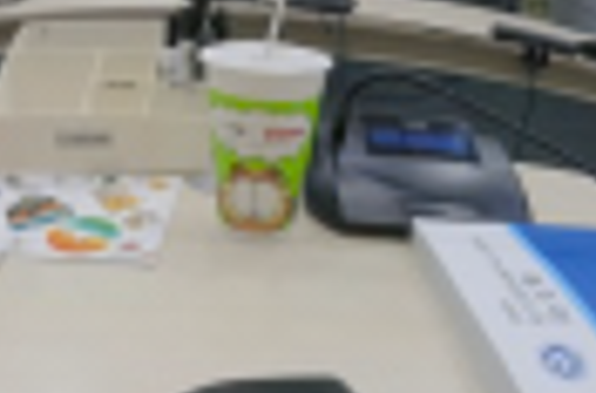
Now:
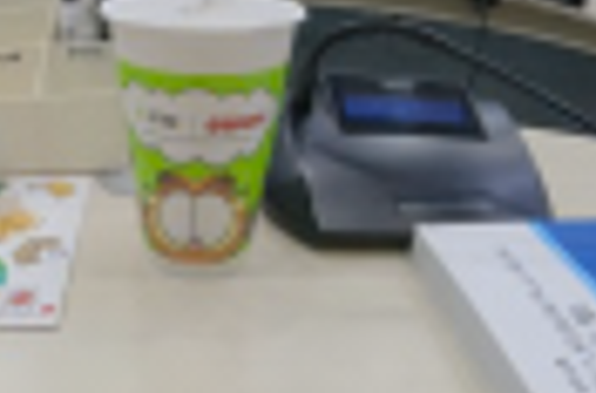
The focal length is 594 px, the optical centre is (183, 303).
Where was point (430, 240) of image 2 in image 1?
[421, 228]
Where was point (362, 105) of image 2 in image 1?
[384, 135]
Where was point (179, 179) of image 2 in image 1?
[244, 169]
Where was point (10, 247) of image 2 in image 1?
[121, 216]
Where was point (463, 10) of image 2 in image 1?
[516, 71]
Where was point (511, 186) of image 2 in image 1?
[499, 200]
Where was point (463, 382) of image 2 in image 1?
[436, 319]
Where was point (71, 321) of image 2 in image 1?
[164, 264]
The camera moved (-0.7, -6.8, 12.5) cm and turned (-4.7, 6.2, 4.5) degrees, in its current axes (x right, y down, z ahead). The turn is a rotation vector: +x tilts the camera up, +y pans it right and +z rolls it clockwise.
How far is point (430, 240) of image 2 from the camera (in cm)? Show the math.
Match in image 1: (421, 228)
Lens distortion: too large to triangulate
Depth by eye ≈ 30.3 cm
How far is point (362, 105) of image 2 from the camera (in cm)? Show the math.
Match in image 1: (384, 135)
Lens distortion: too large to triangulate
Depth by eye ≈ 36.1 cm
